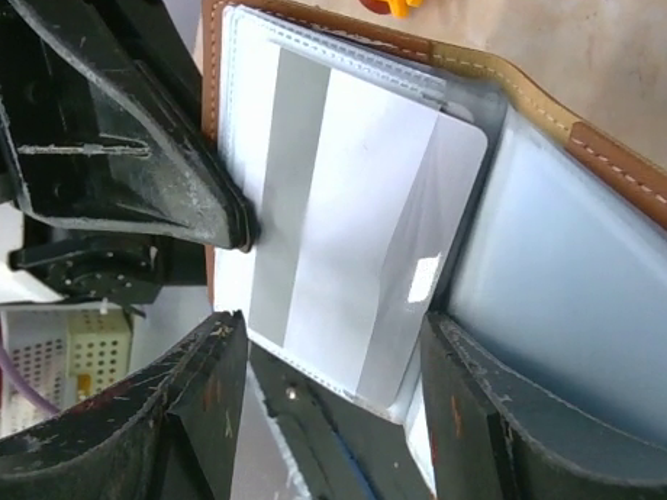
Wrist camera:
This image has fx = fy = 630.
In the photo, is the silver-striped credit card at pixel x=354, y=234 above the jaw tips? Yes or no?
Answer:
Yes.
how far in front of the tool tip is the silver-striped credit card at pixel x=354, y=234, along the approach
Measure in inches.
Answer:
0.6 inches more.
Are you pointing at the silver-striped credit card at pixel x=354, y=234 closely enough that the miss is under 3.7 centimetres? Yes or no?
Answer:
yes
